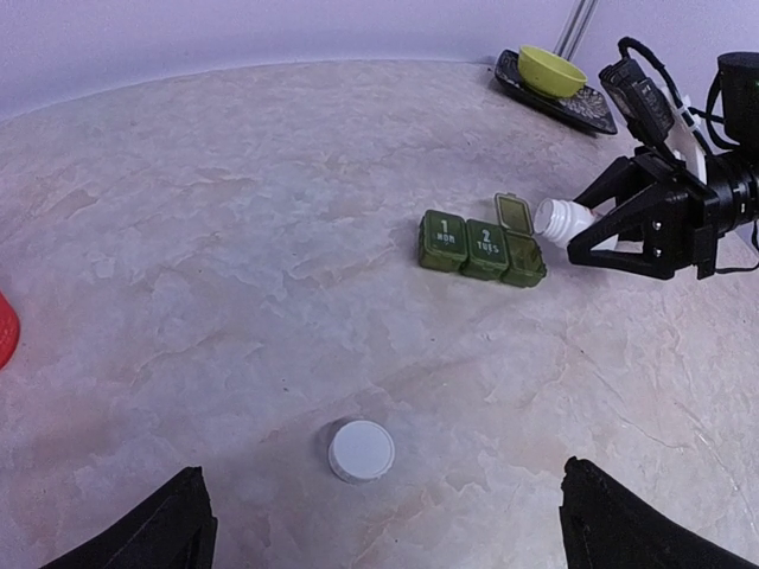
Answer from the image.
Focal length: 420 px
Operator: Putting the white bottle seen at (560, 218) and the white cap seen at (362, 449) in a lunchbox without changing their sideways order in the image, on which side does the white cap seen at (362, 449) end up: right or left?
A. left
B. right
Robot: A
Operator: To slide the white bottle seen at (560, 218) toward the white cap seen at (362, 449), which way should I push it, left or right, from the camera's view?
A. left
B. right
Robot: A
